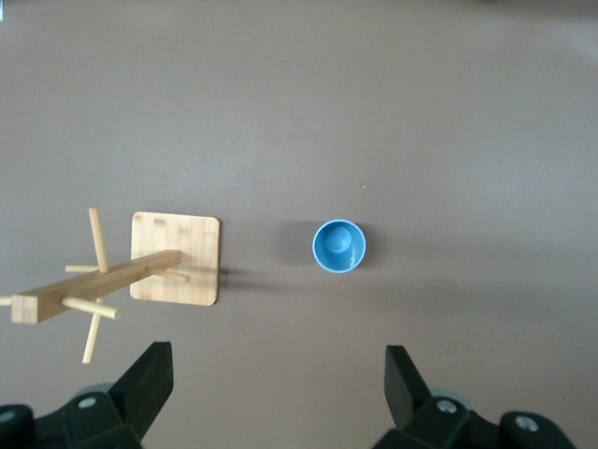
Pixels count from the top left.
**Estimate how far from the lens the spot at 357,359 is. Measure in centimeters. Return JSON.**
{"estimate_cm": 65.1}

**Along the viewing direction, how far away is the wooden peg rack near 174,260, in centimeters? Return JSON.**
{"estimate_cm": 62.0}

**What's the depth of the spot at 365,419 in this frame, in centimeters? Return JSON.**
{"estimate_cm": 65.7}

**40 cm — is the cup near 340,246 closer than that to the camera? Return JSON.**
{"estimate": false}

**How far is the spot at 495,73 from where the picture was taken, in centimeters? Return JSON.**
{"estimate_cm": 60.6}

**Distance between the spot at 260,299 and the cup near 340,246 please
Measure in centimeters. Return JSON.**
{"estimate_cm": 17.4}

